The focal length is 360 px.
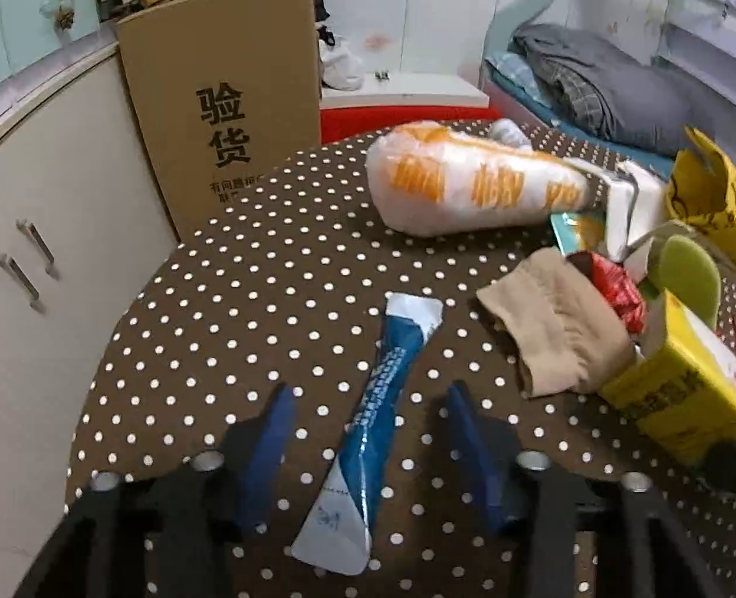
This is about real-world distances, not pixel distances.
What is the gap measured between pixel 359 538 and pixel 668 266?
0.17 m

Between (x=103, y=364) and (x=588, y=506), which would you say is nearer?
(x=588, y=506)

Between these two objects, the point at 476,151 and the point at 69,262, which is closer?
the point at 476,151

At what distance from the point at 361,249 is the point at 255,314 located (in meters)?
0.06

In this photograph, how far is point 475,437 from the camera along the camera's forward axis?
3.47 inches

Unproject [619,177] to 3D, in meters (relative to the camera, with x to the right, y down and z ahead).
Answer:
(0.130, -0.063, 0.147)

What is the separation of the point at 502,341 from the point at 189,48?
2.712 ft

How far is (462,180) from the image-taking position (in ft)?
0.48

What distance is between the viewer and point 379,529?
10.0 centimetres

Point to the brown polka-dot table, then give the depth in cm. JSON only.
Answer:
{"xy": [260, 270], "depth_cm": 16.7}

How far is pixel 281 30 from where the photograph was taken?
0.60 m

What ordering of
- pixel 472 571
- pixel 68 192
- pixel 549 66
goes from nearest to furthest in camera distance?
pixel 472 571
pixel 68 192
pixel 549 66

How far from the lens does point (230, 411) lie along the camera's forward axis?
124 millimetres

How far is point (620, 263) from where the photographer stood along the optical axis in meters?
0.14

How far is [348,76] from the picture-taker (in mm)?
1131

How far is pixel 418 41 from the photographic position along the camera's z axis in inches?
48.99

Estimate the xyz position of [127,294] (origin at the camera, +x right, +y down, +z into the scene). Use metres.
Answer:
(-0.531, -0.010, 0.675)

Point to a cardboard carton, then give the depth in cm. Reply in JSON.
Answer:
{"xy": [224, 99], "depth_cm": 69.4}

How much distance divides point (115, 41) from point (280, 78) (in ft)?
1.43
